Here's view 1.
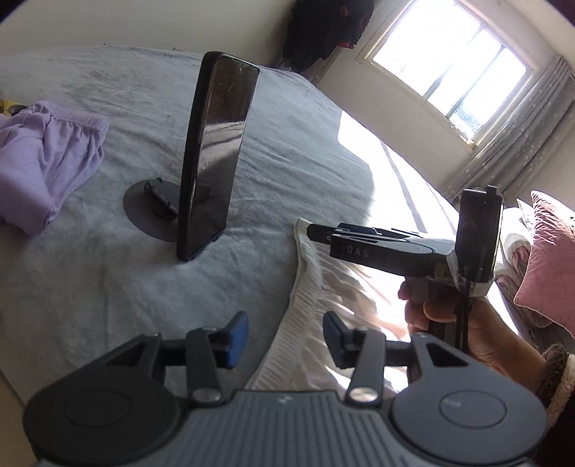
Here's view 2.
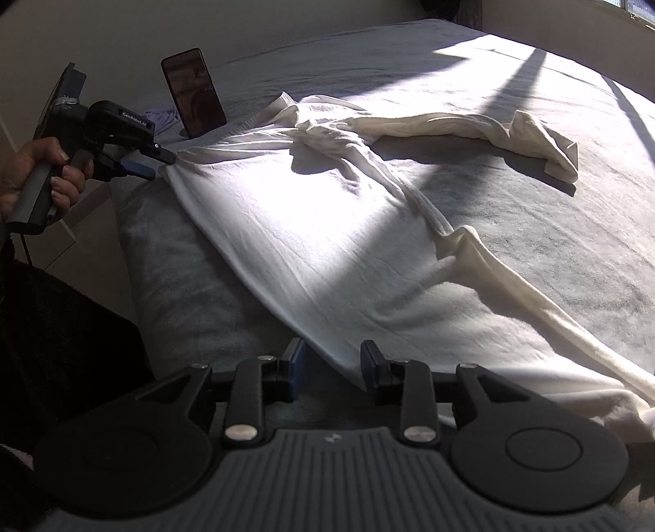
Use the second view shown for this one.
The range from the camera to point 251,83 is 24 in.
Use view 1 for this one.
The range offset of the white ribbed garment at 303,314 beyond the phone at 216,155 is 2 in.
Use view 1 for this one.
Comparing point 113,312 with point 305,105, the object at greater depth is point 305,105.
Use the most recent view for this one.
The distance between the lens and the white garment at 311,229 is 10 in.
